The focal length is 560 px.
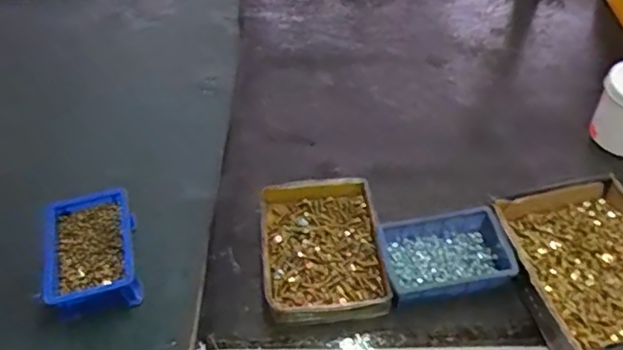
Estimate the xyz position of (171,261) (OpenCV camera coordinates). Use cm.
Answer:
(-18.0, 11.2, 71.6)

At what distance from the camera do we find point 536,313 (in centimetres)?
60.7

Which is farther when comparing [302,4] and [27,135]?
[302,4]

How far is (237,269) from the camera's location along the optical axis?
2.239 ft

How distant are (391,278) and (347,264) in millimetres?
57

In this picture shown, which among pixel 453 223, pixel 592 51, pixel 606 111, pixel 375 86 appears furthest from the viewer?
pixel 592 51

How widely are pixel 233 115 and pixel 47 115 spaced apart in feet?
1.05

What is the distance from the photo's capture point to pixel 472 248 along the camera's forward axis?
2.219 feet

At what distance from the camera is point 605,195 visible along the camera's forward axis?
0.70m

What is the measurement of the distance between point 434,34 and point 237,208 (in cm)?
48.5

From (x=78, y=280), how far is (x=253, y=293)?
0.20 metres

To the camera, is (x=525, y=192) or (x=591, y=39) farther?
(x=591, y=39)

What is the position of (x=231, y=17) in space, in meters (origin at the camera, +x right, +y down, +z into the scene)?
(-0.151, -0.297, 1.045)

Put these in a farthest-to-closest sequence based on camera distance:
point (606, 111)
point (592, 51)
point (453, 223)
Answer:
point (592, 51) → point (606, 111) → point (453, 223)

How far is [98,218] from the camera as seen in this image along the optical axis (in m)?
0.69

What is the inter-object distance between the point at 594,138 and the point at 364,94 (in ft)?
1.12

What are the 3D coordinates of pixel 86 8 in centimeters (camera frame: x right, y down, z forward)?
(-42.7, -31.6, 105.2)

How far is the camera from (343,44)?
3.245ft

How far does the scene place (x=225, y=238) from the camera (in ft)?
2.33

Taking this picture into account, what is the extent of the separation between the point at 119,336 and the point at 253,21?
62.5cm

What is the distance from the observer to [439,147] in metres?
0.77

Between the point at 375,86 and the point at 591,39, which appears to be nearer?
the point at 375,86

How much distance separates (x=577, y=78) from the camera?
96.9 centimetres
